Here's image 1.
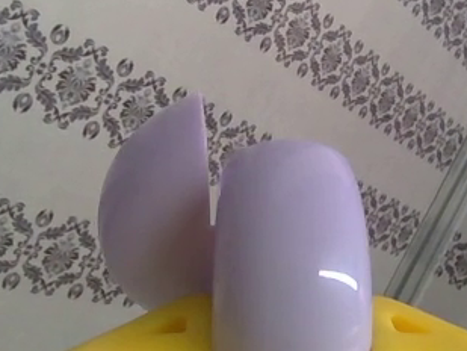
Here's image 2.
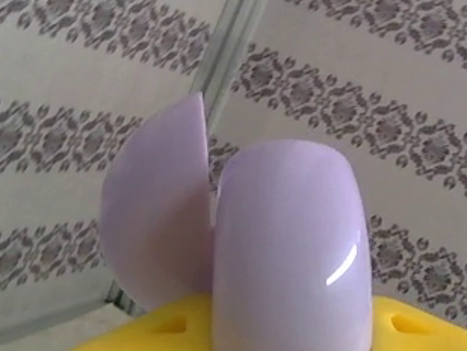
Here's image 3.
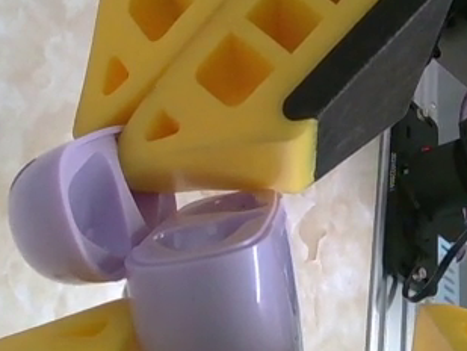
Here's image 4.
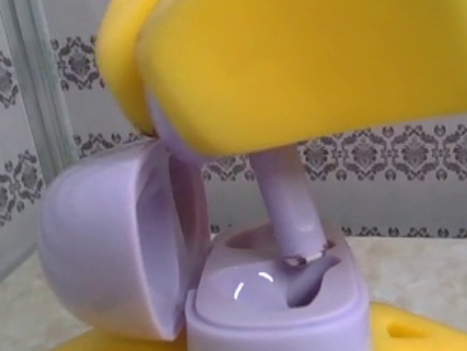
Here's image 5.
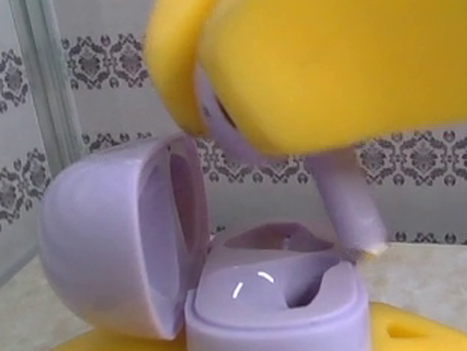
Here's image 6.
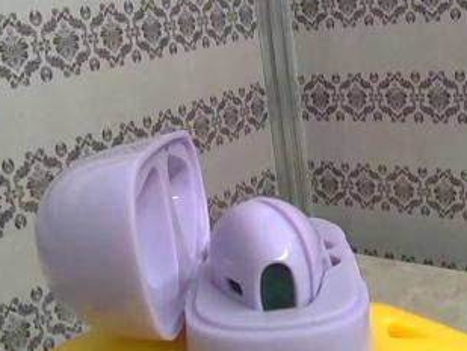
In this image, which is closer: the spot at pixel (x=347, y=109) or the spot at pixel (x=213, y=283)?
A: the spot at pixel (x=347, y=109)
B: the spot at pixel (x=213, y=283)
B
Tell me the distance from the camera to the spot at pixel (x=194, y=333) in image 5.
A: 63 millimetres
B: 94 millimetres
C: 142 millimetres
A
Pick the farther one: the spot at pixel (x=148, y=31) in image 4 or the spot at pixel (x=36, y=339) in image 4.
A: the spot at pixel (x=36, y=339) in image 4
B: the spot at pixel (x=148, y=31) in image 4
A
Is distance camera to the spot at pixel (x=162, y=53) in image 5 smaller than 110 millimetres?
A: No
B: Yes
B
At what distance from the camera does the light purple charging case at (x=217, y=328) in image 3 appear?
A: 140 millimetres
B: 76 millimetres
B
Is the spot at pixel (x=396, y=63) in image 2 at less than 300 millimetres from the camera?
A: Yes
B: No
B
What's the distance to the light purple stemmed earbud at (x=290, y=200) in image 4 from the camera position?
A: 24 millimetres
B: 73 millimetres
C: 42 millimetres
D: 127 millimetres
B
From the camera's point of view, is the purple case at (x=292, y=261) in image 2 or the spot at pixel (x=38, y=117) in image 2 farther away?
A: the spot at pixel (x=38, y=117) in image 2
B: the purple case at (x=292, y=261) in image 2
A
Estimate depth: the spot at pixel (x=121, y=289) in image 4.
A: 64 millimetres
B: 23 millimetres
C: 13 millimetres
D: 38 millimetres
A
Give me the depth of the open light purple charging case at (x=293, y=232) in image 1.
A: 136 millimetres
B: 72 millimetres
B
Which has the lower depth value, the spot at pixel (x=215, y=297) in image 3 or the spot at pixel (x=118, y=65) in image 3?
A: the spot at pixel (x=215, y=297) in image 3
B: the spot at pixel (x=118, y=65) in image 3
A
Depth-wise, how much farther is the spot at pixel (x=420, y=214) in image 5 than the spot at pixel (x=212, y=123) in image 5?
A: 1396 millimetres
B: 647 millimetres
B
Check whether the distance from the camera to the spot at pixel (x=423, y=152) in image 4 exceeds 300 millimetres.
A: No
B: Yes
B
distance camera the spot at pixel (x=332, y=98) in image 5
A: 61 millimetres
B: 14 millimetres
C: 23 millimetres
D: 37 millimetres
A
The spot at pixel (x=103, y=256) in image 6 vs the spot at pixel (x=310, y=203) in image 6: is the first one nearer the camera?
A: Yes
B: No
A
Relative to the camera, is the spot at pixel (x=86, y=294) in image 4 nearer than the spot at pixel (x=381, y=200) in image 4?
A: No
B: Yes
B
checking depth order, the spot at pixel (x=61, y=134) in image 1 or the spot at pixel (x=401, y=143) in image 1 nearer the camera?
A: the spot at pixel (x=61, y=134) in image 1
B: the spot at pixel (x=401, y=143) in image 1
A
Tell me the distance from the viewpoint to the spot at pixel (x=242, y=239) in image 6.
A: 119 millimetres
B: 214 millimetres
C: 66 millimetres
C
